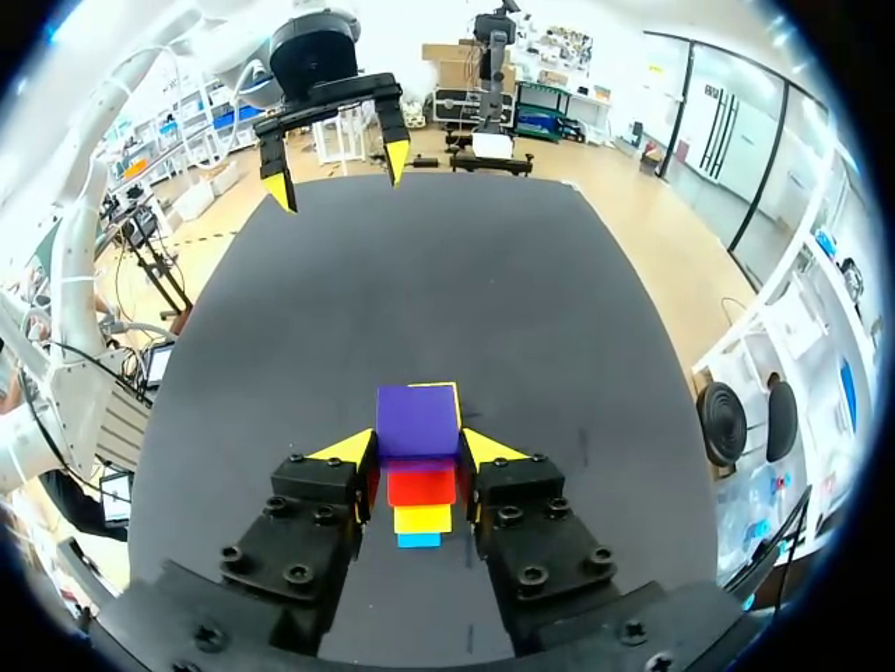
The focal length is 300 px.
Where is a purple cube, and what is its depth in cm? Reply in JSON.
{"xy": [417, 427], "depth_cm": 10.3}
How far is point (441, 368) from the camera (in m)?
0.287
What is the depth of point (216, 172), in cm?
211.8
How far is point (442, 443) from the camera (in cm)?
10.0
